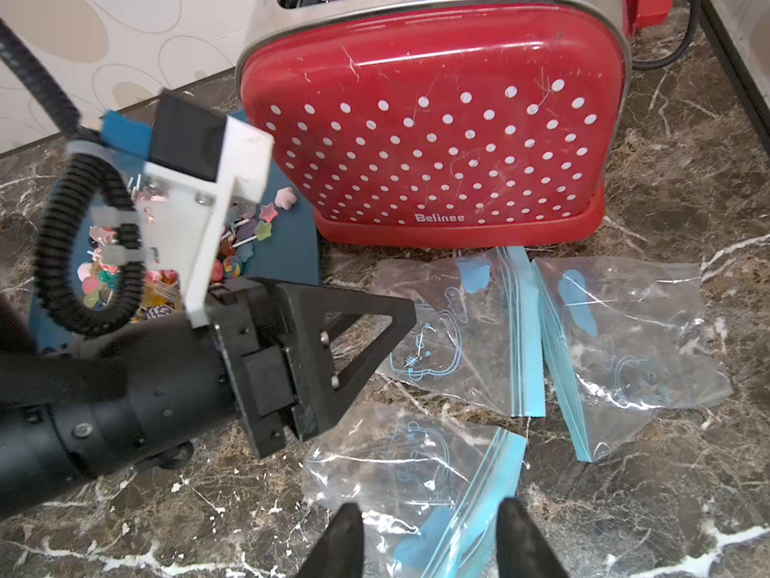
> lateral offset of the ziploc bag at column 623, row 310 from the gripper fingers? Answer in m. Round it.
right: 0.17
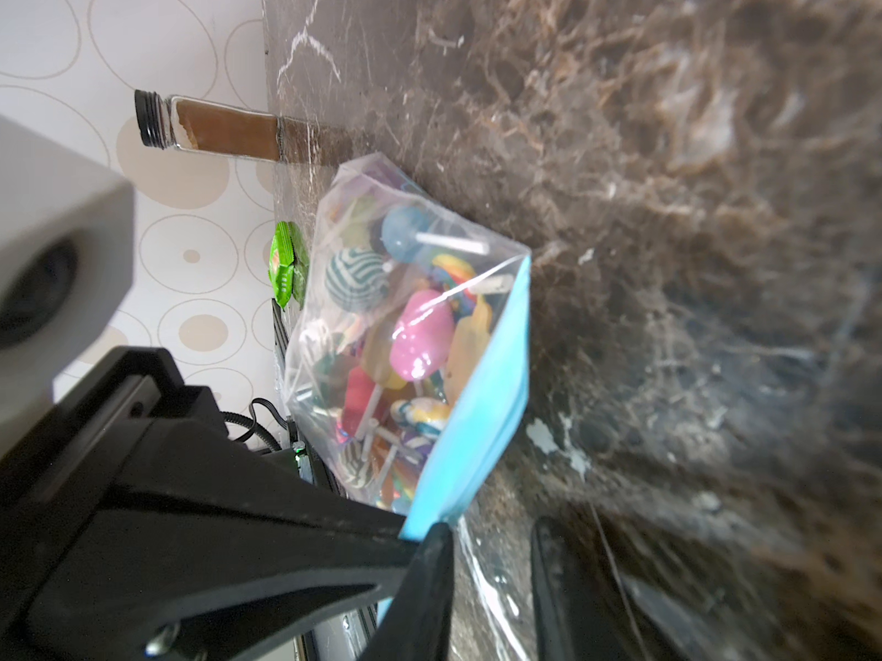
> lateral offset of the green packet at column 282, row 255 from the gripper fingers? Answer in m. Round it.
left: 0.22
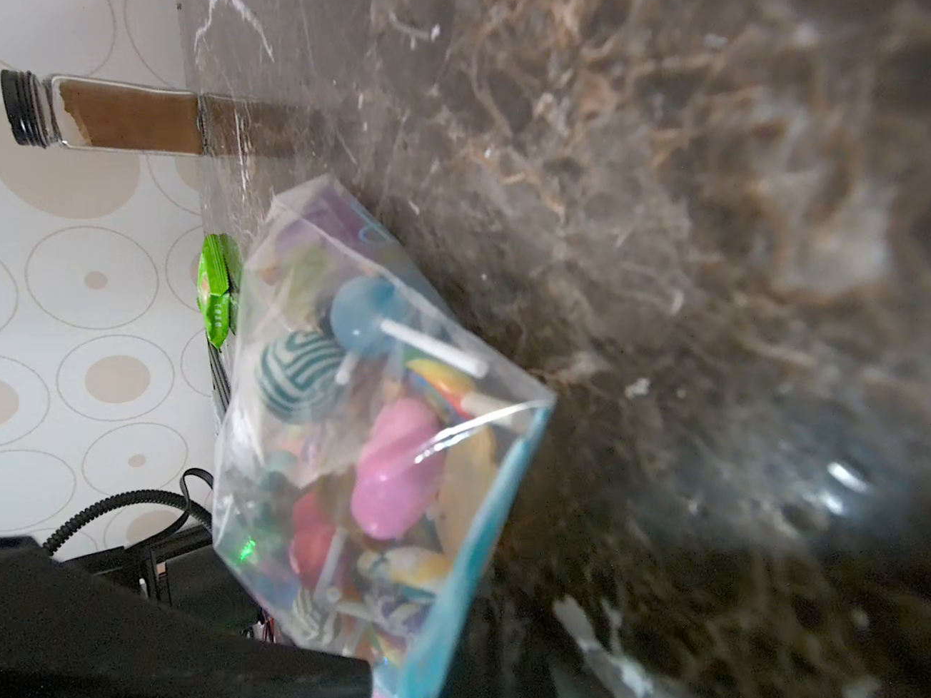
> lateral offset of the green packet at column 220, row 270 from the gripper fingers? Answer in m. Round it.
left: 0.21
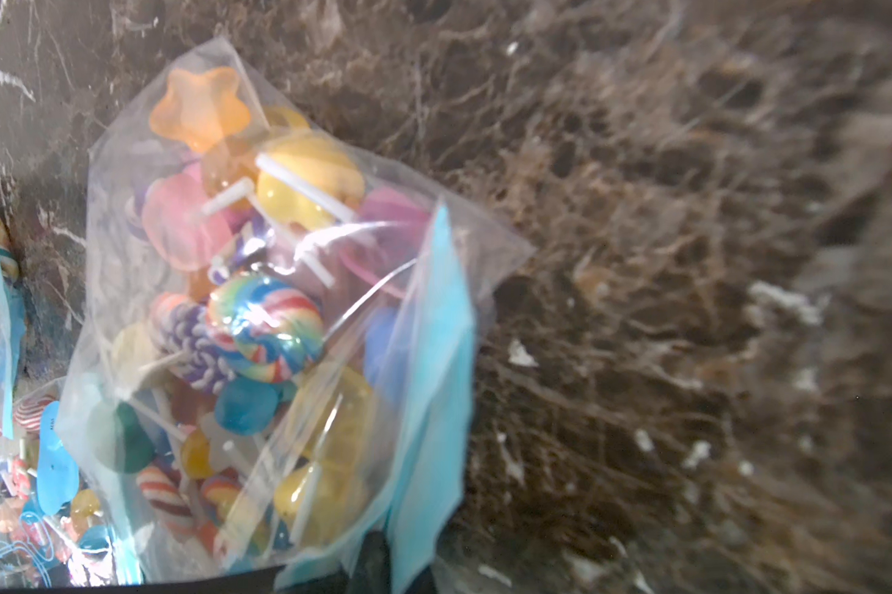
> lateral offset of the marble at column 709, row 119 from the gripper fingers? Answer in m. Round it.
right: 0.05
